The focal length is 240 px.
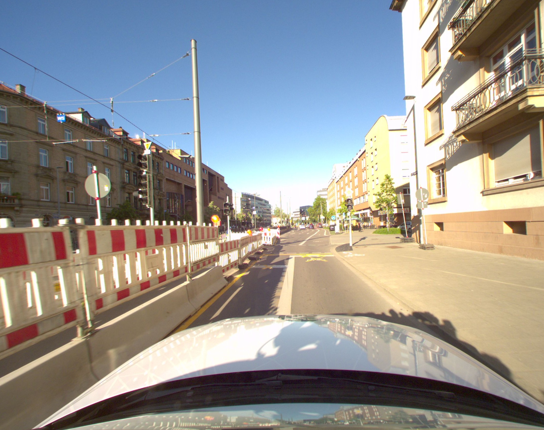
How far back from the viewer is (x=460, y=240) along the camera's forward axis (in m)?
9.69

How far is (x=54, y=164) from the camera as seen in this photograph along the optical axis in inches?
1233

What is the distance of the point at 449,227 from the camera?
34.3 feet

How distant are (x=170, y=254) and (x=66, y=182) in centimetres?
3716

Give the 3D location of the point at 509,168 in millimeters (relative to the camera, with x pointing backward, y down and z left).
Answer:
(-7445, -1556, -8099)

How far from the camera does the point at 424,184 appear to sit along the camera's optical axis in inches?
495

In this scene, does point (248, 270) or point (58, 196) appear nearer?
point (248, 270)

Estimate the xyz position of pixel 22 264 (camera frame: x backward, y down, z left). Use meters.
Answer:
(-2.12, 0.40, 1.99)

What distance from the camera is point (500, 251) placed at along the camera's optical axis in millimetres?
7612

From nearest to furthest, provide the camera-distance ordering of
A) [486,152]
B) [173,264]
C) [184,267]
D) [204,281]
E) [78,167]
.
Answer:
1. [173,264]
2. [184,267]
3. [204,281]
4. [486,152]
5. [78,167]

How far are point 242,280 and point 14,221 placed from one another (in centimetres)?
3278

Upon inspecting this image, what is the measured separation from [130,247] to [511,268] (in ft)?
27.4

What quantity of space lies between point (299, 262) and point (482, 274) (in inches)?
233

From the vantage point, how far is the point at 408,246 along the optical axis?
1173 centimetres

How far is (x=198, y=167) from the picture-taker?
11.2 metres

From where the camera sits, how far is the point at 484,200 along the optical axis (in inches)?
329

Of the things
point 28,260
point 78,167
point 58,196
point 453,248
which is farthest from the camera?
point 78,167

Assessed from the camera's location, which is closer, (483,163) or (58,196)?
(483,163)

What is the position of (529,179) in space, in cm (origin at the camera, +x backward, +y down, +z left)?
(-677, -111, -807)

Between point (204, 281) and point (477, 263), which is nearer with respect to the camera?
point (204, 281)

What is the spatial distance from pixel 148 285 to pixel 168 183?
60.0 m

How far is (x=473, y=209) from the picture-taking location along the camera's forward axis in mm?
8934

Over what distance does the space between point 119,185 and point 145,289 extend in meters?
44.6
